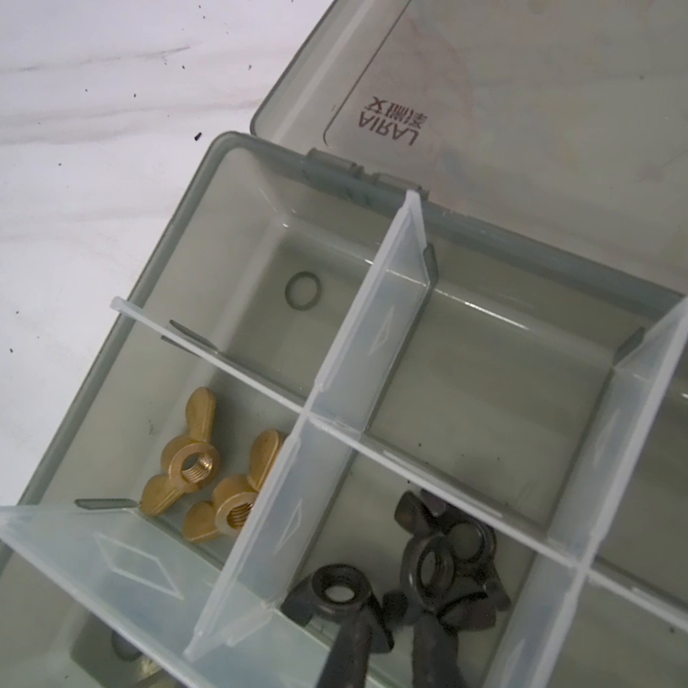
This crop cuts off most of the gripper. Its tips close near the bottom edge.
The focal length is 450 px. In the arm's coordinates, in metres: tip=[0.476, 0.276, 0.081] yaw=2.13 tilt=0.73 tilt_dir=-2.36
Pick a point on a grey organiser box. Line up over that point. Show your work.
Grey organiser box: at (76, 421)
Where the gripper would land: (410, 599)
Error right in the picture ≈ -0.101 m
Error up in the picture ≈ 0.050 m
Picture right, in the arm's axes = (cos(yaw), sin(yaw)) = (cos(2.13), sin(2.13)) = (-0.531, 0.848)
Picture up, in the arm's axes = (-sin(yaw), cos(yaw)) = (-0.848, -0.531)
Move = error right × picture right + error up × picture up = -0.101 × (-0.531, 0.848) + 0.050 × (-0.848, -0.531) = (0.011, -0.112) m
Target = tip + move = (0.476, 0.276) + (0.011, -0.112) = (0.487, 0.164) m
Distance to move = √(0.011² + (-0.112)²) = 0.113 m
Already lined up (within 0.02 m)? 0.113 ≥ 0.02, so no
